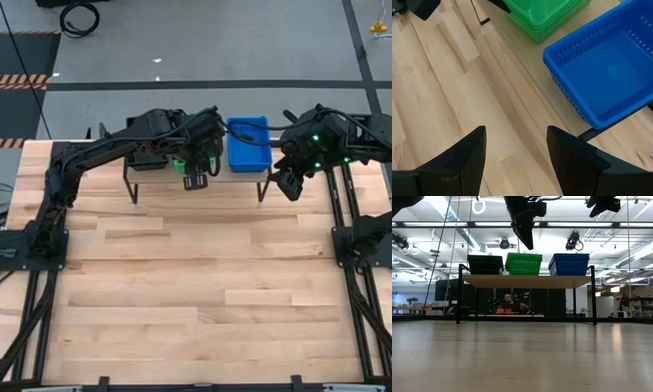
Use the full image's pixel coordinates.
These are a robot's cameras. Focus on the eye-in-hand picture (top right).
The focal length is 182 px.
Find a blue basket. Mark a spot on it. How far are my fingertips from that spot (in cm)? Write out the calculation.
Where the fingertips would meet: pixel (519, 132), depth ≈ 10.9 cm
Blue basket: pixel (614, 66), depth ≈ 26.0 cm
Ahead = object depth − fingertip depth = 26.0 − 10.9 = 15.1 cm
Right of the fingertips ≈ 15.3 cm
Down from the fingertips ≈ -6.9 cm
Straight-line distance = √(ahead² + right² + down²) = √(15.1² + 15.3² + (-6.9)²) = 22.6 cm
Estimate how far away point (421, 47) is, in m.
0.542
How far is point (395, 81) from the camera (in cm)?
52.2
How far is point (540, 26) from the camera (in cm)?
24.7
